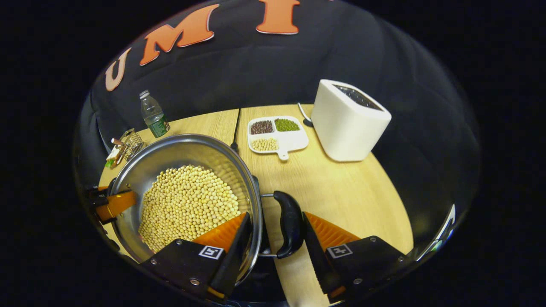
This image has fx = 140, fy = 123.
For this image, is the white toaster at x=347, y=119 less than 5 inches away from the camera?
no
Find the distance between the wooden table at x=341, y=192 and the camera. Use inches. Round it.
roughly 10 inches
What's the camera's distance to the spot at x=342, y=70? Use inches. Round it.
roughly 14 inches
Say whether the steel pot at x=179, y=153 is located less than 3.8 inches from the camera that shot this.
no
How far is the spot at x=265, y=72 from me, looking through this camera? Use inches. Round it.
roughly 14 inches
From this vantage point, how far off is the spot at x=178, y=125? Use inches. Round it.
roughly 17 inches
